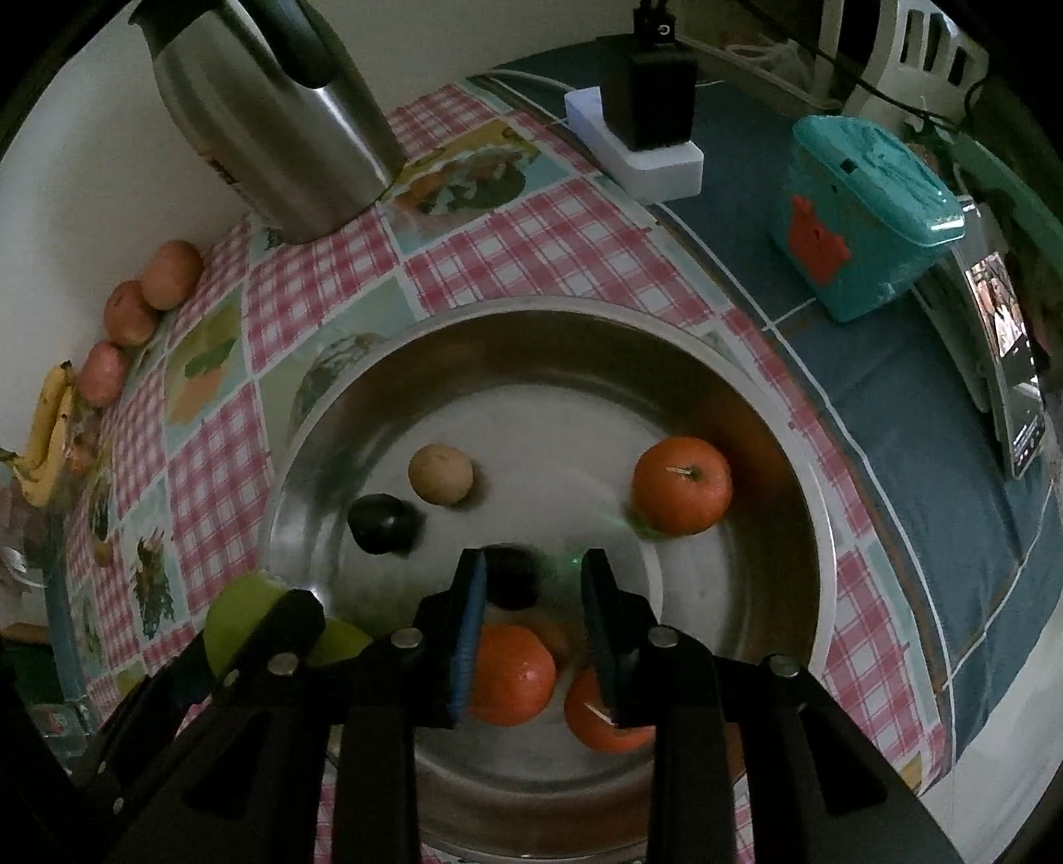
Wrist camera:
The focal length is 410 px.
Prompt: How wide is the tan round fruit at pixel (440, 475), for grasping purposes (millimetres)? No need to be exact. Return JSON.
Response: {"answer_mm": 27}

Prompt: Roughly how far is the tan round fruit at pixel (440, 475) from the metal bowl at pixel (555, 394) in the actual scene (millimetres)? No need to be exact. Return JSON.
Response: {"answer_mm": 59}

Prompt: How far back from the lens is the tan round fruit at pixel (440, 475) (millimetres)? No need to be exact. Return JSON.
Response: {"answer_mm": 156}

Prompt: The metal bowl at pixel (555, 394) is how far from the camera (millimetres)? No need to be exact. Return JSON.
Response: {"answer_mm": 172}

